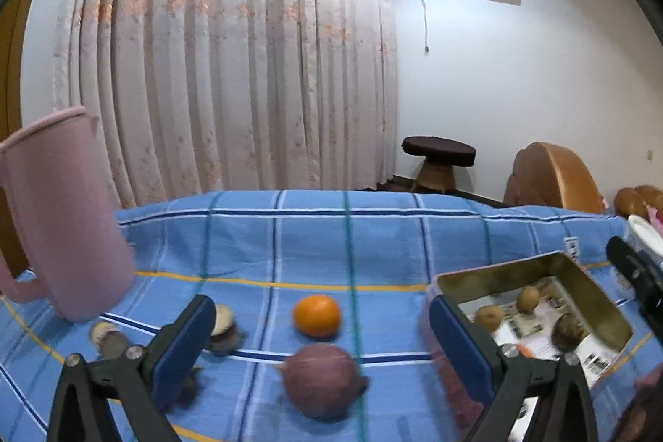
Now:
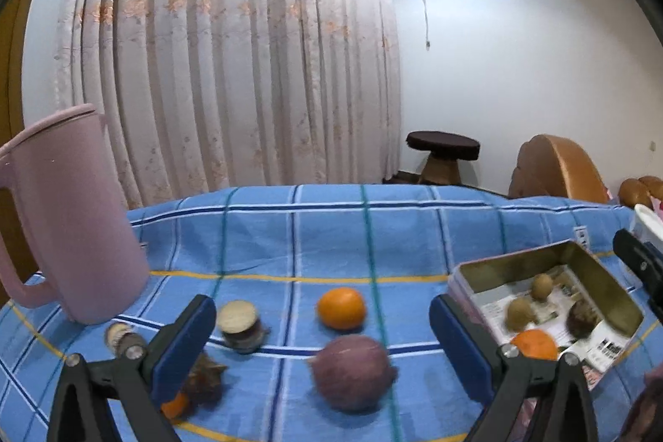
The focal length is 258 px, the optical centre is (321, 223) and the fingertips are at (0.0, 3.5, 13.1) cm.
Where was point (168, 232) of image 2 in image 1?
[154, 233]
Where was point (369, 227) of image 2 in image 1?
[349, 235]
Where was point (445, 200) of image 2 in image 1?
[429, 209]
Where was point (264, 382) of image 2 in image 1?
[237, 384]
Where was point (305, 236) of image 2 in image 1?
[286, 242]
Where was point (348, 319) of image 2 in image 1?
[322, 327]
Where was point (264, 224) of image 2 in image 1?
[246, 228]
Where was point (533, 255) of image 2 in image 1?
[520, 266]
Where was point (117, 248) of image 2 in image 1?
[104, 247]
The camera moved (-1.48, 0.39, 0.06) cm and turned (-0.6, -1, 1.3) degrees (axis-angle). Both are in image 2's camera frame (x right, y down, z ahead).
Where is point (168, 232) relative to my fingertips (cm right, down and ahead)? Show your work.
Match in image 1: (154, 233)
Lens distortion: too large to triangulate
Estimated depth ~ 28.9 cm
Right of the camera ~ -19.7 cm
Down from the camera ~ 1.1 cm
Offset = (right, down, depth) - fingertips = (-19.7, 1.1, 28.9) - (0.0, 3.5, 13.1) = (-19.7, -2.4, 15.8) cm
Would the fingertips close on that exact spot? no
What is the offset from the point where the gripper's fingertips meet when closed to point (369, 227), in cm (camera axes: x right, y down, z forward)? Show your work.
Match in image 1: (349, 235)
Lens distortion: small
Corrected for the turn = (349, 235) rotated by (0.6, 1, -1.3) degrees = (354, 232)
Disparity in x = 354 - 369 = -15 px
Pixels from centre = 354 - 321 = 33 px
Depth = (focal length * move right - pixels from centre * move ahead) / disparity = (258 * (-1.48) - 33 * 0.06) / (-15) = (-381.84 - 1.98) / (-15) = -383.82 / (-15) = 25.6 cm
Right of the camera = (x - centre x) * depth / focal length = (369 - 321) * 25.6 / 258 = 4.8 cm
Down from the camera = (y - centre y) * depth / focal length = (227 - 223) * 25.6 / 258 = 0.4 cm
Offset = (right, down, depth) - fingertips = (4.8, 0.4, 25.6) - (0.0, 3.5, 13.1) = (4.8, -3.1, 12.5) cm
Would the fingertips close on that exact spot? no
